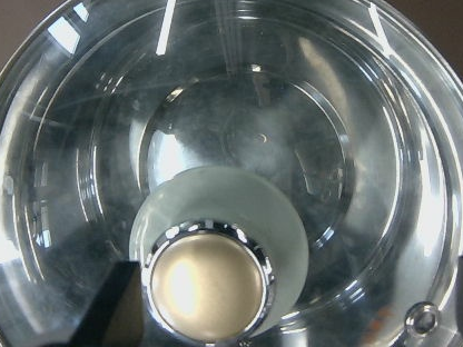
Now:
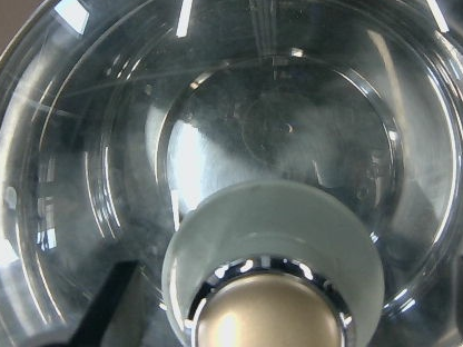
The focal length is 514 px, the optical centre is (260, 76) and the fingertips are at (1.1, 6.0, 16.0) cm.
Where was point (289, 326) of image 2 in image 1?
[223, 274]
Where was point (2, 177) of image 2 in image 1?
[2, 172]
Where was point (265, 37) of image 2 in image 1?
[232, 55]
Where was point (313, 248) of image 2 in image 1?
[249, 219]
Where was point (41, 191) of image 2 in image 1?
[36, 195]
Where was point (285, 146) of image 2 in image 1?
[251, 151]
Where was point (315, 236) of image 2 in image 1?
[251, 209]
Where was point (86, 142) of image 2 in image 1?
[76, 150]
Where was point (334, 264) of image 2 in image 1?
[266, 233]
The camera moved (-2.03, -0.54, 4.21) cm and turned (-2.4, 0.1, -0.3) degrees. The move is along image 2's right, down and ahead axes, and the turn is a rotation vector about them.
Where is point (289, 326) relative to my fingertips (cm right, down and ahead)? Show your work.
Match in image 1: (223, 274)
Lens distortion: small
Without the rotation = (223, 274) rotated by (2.4, -0.1, 0.3) degrees = (222, 249)
Disparity in y = 249 - 326 = -77 px
Pixels from centre = 249 - 76 = 173 px
Depth = (focal length × move down - pixels from centre × move ahead) / disparity = (514 × (-0.54) - 173 × 4.21) / (-77) = (-277.56 - 728.33) / (-77) = -1005.89 / (-77) = 13.1 cm
Right of the camera = (x - centre x) × depth / focal length = (289 - 260) × 13.1 / 514 = 0.7 cm
Down from the camera = (y - centre y) × depth / focal length = (326 - 76) × 13.1 / 514 = 6.4 cm
From the fingertips = (right, down, depth) - fingertips = (0.7, 6.4, 13.1) - (1.1, 6.0, 16.0) = (-0.4, 0.4, -2.9) cm
Between the fingers? maybe
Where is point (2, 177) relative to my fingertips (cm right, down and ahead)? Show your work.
Match in image 1: (2, 172)
Lens distortion: small
Without the rotation = (2, 172) rotated by (2.4, -0.1, 0.3) degrees = (2, 149)
Disparity in y = 149 - 177 = -28 px
Pixels from centre = 149 - 76 = 73 px
Depth = (focal length × move down - pixels from centre × move ahead) / disparity = (514 × (-0.54) - 73 × 4.21) / (-28) = (-277.56 - 307.33) / (-28) = -584.89 / (-28) = 20.9 cm
Right of the camera = (x - centre x) × depth / focal length = (2 - 260) × 20.9 / 514 = -10.5 cm
Down from the camera = (y - centre y) × depth / focal length = (177 - 76) × 20.9 / 514 = 4.1 cm
From the fingertips = (right, down, depth) - fingertips = (-10.5, 4.1, 20.9) - (1.1, 6.0, 16.0) = (-11.6, -1.9, 4.9) cm
Between the fingers? no
